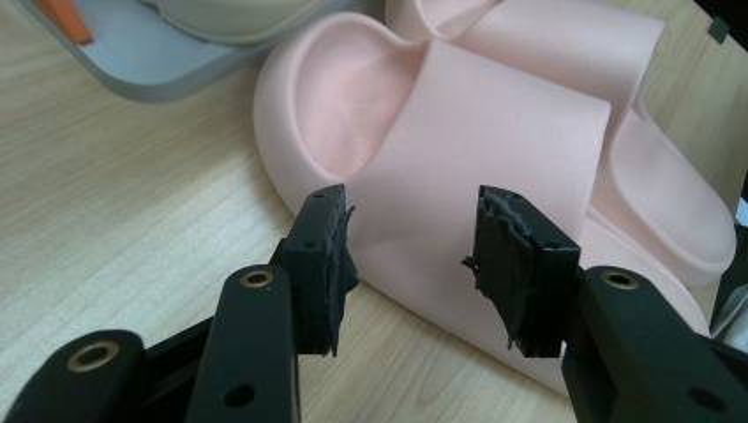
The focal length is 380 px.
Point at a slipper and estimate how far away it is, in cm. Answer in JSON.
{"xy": [374, 89], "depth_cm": 17.7}
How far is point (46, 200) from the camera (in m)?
0.138
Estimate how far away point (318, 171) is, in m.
0.138
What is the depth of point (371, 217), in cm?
14.0
